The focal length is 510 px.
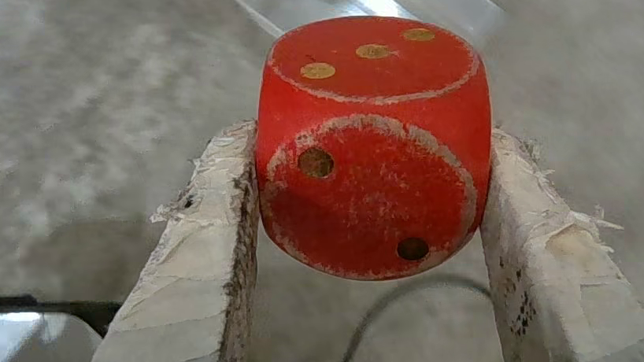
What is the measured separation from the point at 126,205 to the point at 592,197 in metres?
0.579

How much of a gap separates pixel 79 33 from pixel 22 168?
196 millimetres

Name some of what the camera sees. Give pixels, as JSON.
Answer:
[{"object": "red die", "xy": [373, 149]}]

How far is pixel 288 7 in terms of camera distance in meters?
0.665

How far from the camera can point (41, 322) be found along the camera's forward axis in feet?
1.258

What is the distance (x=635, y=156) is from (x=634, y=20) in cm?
17.8

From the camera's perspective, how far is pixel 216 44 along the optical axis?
2.181 feet

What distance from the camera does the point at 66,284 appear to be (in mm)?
640

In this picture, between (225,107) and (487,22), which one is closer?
(487,22)

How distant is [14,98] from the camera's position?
0.675m

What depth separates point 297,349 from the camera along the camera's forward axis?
0.609 meters

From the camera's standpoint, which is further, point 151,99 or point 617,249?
point 151,99

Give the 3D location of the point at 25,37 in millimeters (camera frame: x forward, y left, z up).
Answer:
(686, 407, 197)

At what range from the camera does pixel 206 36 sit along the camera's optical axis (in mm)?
667

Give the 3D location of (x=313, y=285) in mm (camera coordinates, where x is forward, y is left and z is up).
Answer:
(617, 10, -127)

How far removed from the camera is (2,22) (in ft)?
2.266

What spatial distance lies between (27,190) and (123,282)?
17.9 centimetres
